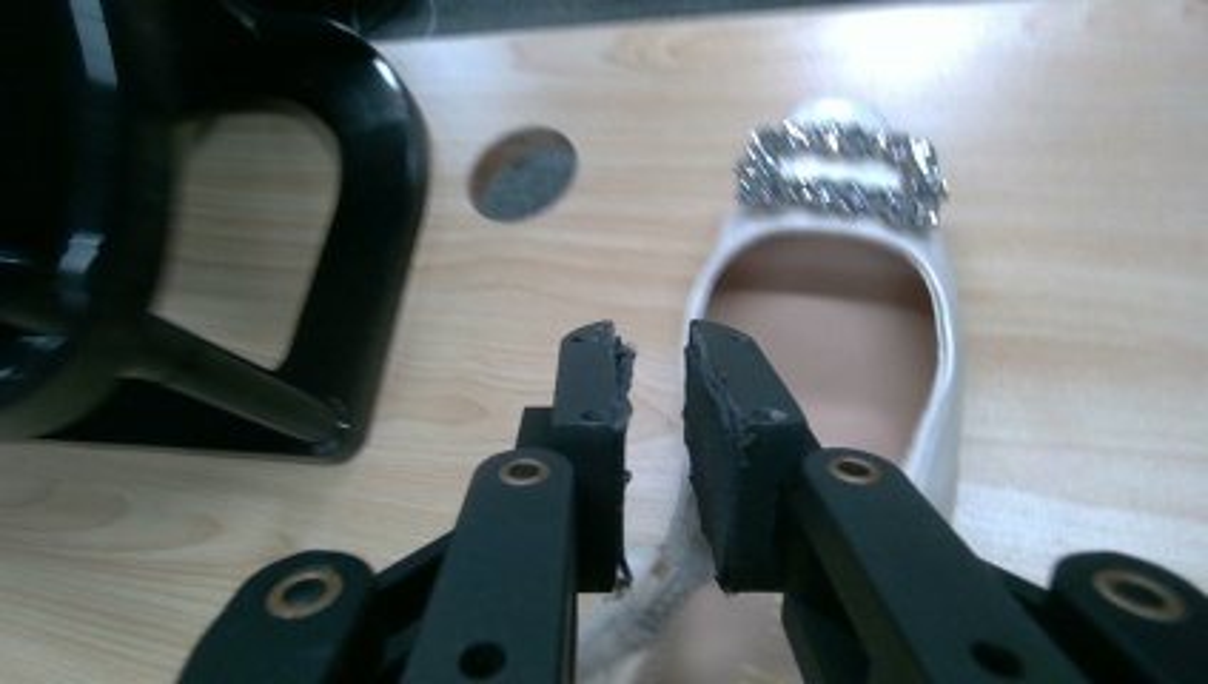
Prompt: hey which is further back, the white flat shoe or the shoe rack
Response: shoe rack

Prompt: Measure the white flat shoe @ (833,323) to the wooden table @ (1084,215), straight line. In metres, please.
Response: 0.086

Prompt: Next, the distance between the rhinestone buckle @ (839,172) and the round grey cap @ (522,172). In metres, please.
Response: 0.136

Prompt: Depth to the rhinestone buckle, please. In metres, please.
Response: 0.188

